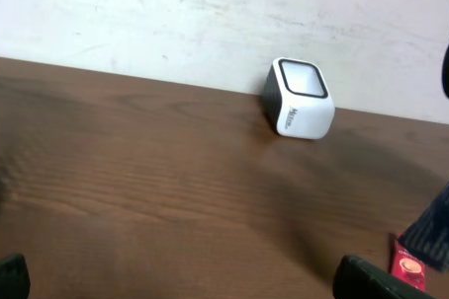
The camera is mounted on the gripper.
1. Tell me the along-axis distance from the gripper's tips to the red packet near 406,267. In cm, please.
around 16.8 centimeters
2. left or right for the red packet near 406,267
right
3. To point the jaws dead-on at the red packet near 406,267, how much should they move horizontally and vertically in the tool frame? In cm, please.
right by 22.8 centimeters, down by 16.6 centimeters
